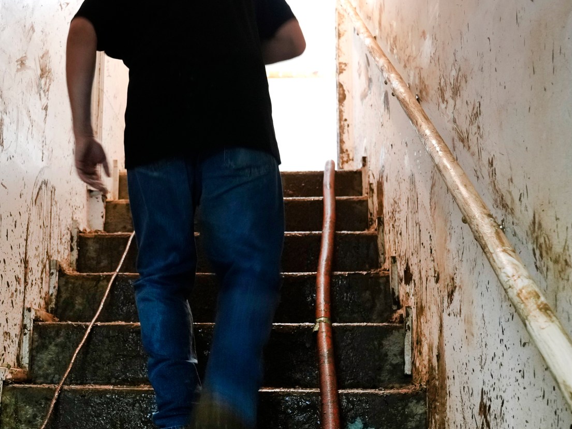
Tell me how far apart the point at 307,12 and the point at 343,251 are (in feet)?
11.5

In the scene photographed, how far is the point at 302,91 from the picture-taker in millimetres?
5897

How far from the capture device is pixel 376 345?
214 centimetres

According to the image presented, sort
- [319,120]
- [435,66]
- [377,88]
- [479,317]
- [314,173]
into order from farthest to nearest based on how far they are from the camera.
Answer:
[319,120], [314,173], [377,88], [435,66], [479,317]

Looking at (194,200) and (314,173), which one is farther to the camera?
(314,173)

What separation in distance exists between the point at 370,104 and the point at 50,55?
1255 mm

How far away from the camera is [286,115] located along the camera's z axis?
5869mm

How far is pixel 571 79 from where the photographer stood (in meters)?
1.09

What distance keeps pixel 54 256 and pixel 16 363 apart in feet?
1.83

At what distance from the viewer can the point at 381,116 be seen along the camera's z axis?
2.74m

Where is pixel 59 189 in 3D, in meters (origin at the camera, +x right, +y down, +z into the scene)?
(-0.86, -0.10, 2.70)

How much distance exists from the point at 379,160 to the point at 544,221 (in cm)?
166

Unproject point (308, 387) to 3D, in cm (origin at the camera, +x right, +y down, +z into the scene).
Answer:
(6, 50, 213)

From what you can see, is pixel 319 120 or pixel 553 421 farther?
pixel 319 120

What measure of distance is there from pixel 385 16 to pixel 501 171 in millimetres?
1399

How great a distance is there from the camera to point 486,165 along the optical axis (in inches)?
58.6

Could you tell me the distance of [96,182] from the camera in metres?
1.83

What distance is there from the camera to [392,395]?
1880 millimetres

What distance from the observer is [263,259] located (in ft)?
5.29

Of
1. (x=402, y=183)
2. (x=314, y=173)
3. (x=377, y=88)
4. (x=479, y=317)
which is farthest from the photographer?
(x=314, y=173)

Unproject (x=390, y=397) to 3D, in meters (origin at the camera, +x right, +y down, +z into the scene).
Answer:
(0.26, 0.47, 1.88)

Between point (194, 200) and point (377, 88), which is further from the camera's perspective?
point (377, 88)

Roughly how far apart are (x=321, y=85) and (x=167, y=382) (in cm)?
454
